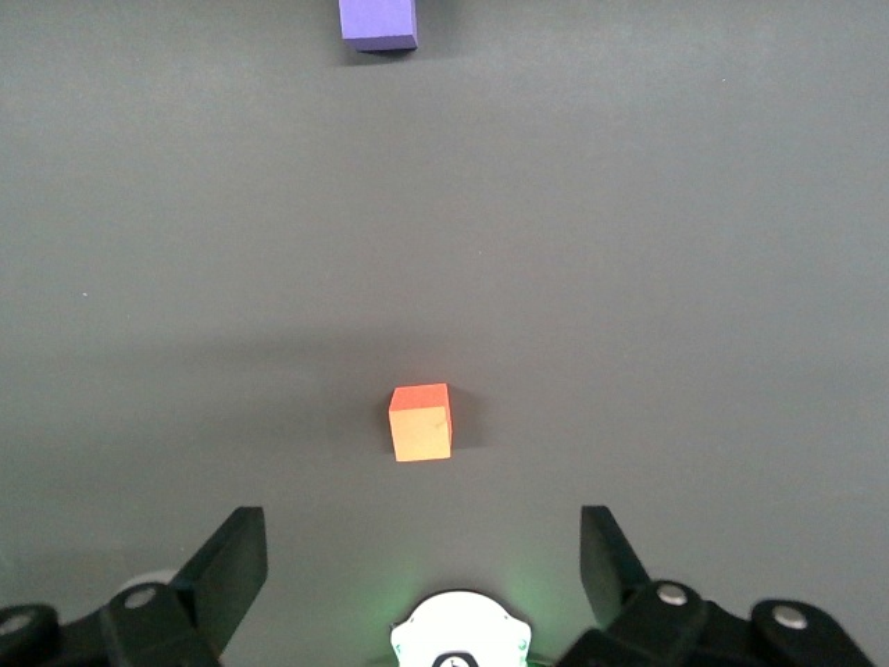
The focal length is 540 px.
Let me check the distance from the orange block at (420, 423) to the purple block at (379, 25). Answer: 37.4 cm
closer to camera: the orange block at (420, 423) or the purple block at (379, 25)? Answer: The purple block
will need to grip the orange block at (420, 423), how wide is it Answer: 6.6 cm
